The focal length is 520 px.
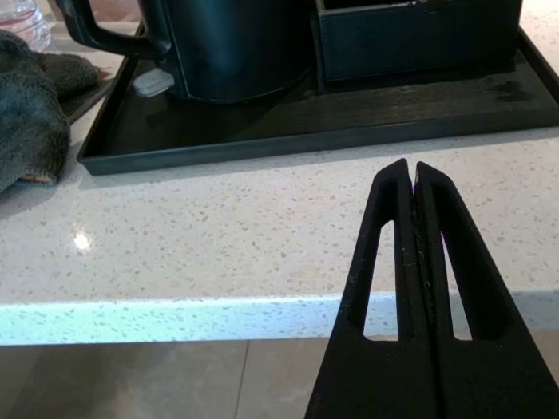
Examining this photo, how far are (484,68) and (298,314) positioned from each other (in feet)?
0.89

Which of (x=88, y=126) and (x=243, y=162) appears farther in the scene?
(x=88, y=126)

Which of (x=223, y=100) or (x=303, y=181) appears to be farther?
(x=223, y=100)

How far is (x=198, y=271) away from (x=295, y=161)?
0.357ft

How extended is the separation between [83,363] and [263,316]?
3.579 ft

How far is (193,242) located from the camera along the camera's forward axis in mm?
333

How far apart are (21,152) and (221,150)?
137 mm

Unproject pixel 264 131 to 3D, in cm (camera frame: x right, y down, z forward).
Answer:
(-1.0, -5.9, 39.9)

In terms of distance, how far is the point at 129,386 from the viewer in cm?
119.5

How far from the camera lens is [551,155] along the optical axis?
1.100 feet

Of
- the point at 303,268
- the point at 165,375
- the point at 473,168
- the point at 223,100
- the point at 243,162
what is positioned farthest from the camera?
the point at 165,375

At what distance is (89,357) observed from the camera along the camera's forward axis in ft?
4.16

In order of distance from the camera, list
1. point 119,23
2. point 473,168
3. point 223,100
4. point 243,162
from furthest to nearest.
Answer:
point 119,23, point 223,100, point 243,162, point 473,168

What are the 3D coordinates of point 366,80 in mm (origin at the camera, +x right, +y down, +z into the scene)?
(72, -109, 430)

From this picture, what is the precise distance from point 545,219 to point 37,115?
1.216 feet

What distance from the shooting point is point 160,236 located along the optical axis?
1.120ft

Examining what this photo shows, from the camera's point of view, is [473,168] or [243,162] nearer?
[473,168]

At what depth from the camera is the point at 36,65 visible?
43.8 centimetres

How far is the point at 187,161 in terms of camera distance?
38.4cm

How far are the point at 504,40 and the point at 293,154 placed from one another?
203 millimetres

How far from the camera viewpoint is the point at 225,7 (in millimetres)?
380

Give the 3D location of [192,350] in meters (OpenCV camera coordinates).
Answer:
(-0.195, 0.321, 1.228)

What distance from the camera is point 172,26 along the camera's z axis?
39.4 centimetres
